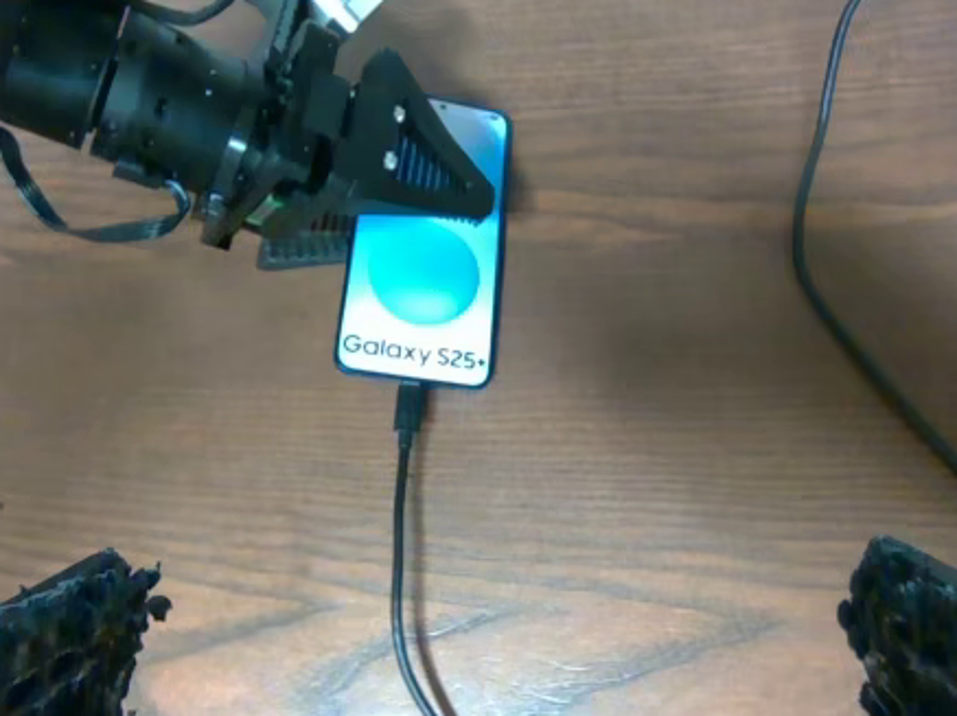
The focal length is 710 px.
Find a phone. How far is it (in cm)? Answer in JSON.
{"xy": [421, 301], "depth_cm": 35.3}
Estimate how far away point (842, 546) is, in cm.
29.8
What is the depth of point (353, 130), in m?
0.271
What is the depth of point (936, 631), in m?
0.078
